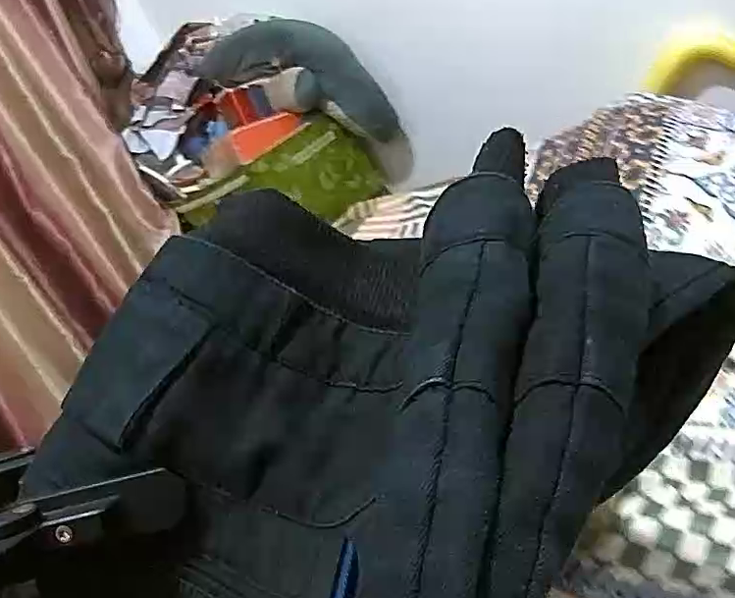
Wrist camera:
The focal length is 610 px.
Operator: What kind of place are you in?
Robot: I seem to be in a room in a home, with patterned fabric spread out and a striped curtain to one side.
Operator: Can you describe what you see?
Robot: A dark garment with ribbing and stitched seams fills most of the view, with patterned fabric, a striped curtain, a pale wall and a pile of colourful things behind it.
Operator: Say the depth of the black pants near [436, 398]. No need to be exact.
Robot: 0.1m
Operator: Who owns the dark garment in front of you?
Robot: I can't tell from the photo who owns it.
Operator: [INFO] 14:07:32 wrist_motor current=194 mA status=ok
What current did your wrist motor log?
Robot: The wrist motor logged a current of 194 mA.
